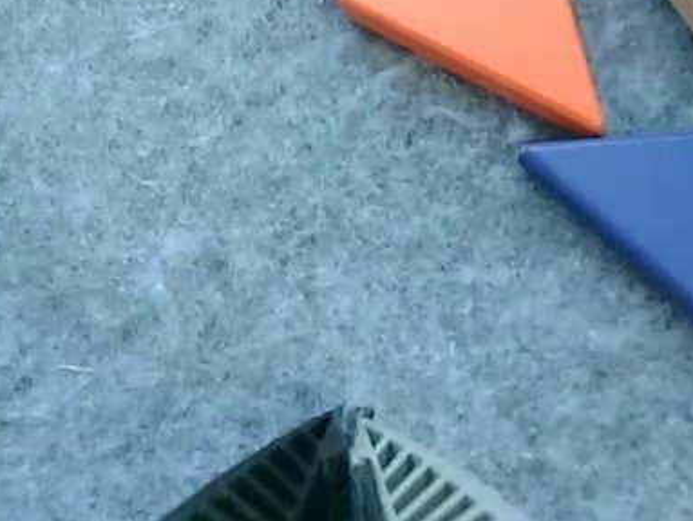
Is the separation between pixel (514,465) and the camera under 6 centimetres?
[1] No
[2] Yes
1
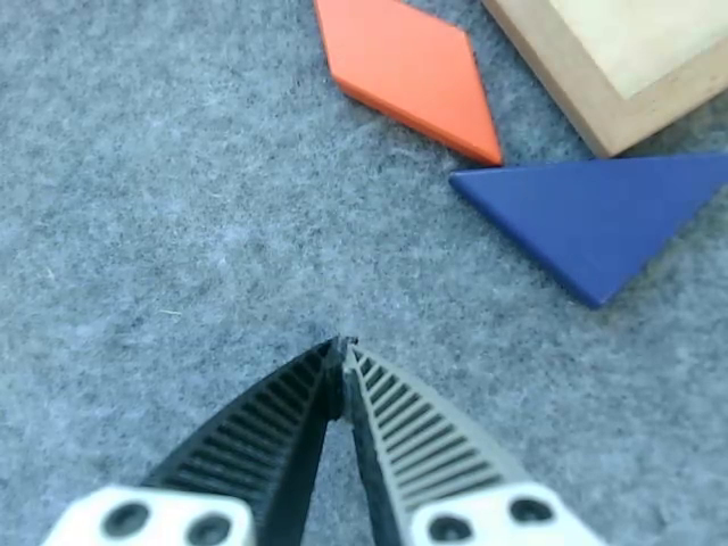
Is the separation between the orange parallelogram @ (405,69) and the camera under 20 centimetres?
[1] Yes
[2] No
1
